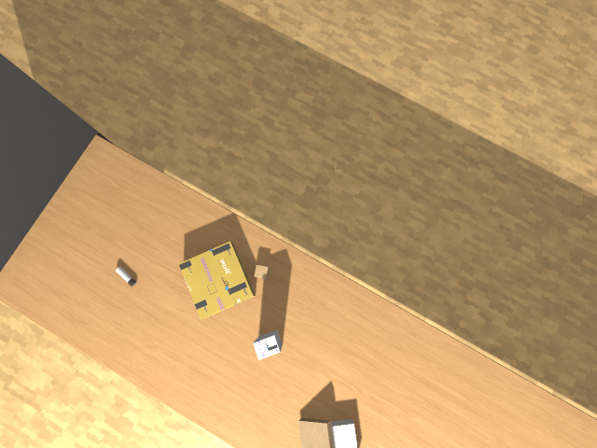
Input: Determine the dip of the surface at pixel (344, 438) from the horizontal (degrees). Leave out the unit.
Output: 0
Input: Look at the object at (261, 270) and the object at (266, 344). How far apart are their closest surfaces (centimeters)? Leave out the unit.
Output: 14.1
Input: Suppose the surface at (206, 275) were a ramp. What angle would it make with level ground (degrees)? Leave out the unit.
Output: 0
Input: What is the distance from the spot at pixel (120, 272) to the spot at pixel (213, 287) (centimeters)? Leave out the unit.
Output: 27.3
